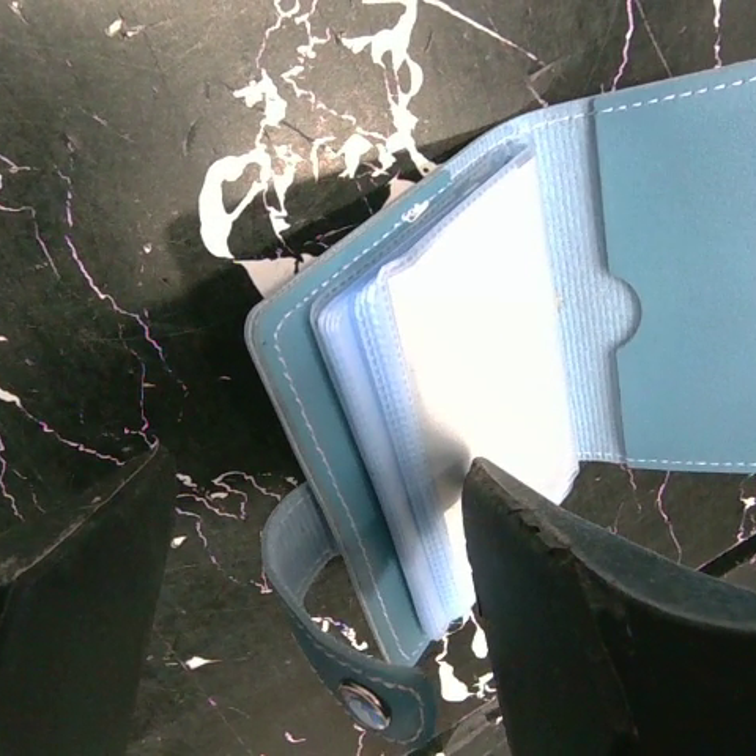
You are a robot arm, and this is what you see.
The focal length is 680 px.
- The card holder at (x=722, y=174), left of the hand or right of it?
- Right.
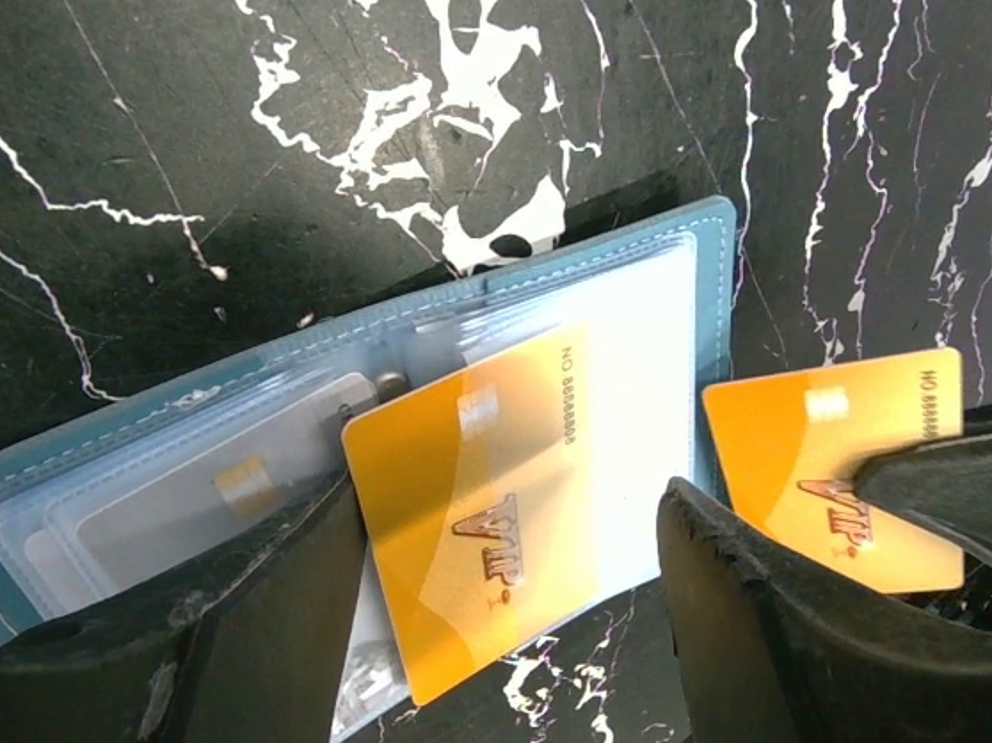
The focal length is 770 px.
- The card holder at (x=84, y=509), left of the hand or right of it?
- Left.
